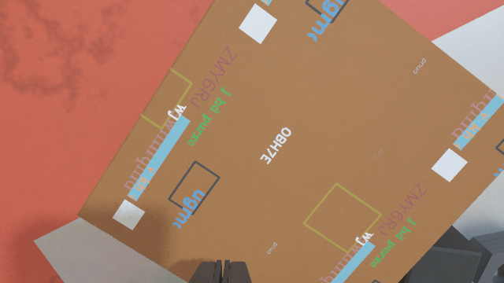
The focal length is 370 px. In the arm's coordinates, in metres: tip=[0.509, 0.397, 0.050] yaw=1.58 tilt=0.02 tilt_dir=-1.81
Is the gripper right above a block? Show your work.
Block: at (446, 261)
Where the gripper would land: (230, 231)
Error right in the picture ~ 0.096 m
Error up in the picture ~ -0.021 m
Picture right, in the arm's axes = (cos(yaw), sin(yaw)) = (cos(1.58), sin(1.58)) = (-0.009, 1.000)
Picture up, in the arm's axes = (-sin(yaw), cos(yaw)) = (-1.000, -0.009)
Move = error right * picture right + error up * picture up = 0.096 * (-0.009, 1.000) + (-0.021) * (-1.000, -0.009) = (0.020, 0.096) m
Target = tip + move = (0.509, 0.397) + (0.020, 0.096) = (0.529, 0.493) m
Distance to move = sqrt(0.020**2 + 0.096**2) = 0.098 m
Lined up (within 0.02 m)? 0.098 >= 0.02, so no
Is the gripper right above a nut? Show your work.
Nut: at (489, 257)
Where the gripper would land: (230, 231)
Error right in the picture ~ 0.124 m
Error up in the picture ~ -0.028 m
Picture right, in the arm's axes = (cos(yaw), sin(yaw)) = (cos(1.58), sin(1.58)) = (-0.009, 1.000)
Picture up, in the arm's axes = (-sin(yaw), cos(yaw)) = (-1.000, -0.009)
Move = error right * picture right + error up * picture up = 0.124 * (-0.009, 1.000) + (-0.028) * (-1.000, -0.009) = (0.027, 0.124) m
Target = tip + move = (0.509, 0.397) + (0.027, 0.124) = (0.536, 0.521) m
Distance to move = sqrt(0.027**2 + 0.124**2) = 0.127 m
Lined up (within 0.02 m)? 0.127 >= 0.02, so no
